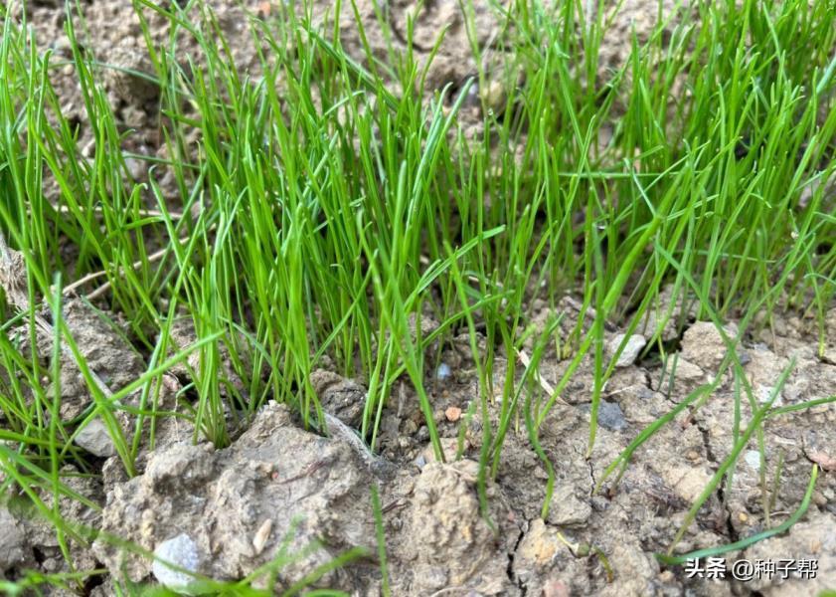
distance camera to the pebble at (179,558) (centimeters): 28.6
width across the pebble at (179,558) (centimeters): 1.1
